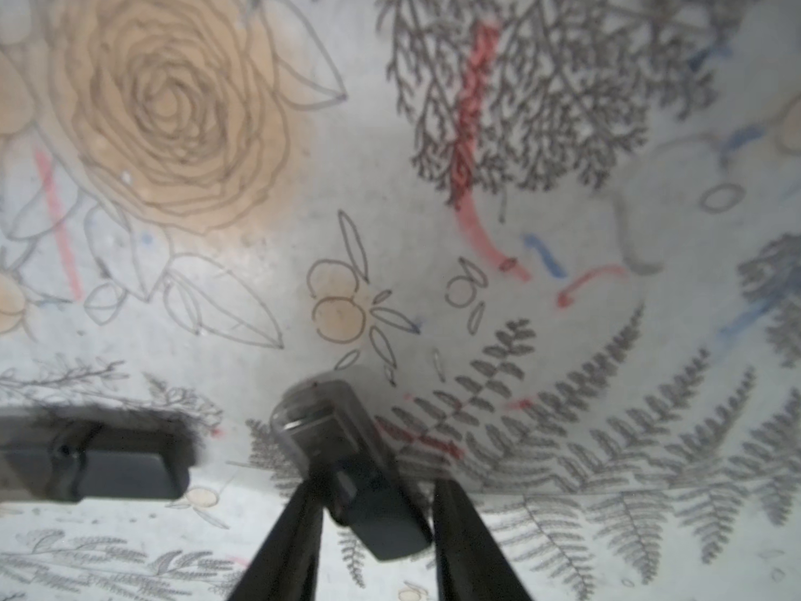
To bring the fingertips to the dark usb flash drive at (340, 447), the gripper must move 0.9 cm left, 2.4 cm up and 0.6 cm back.
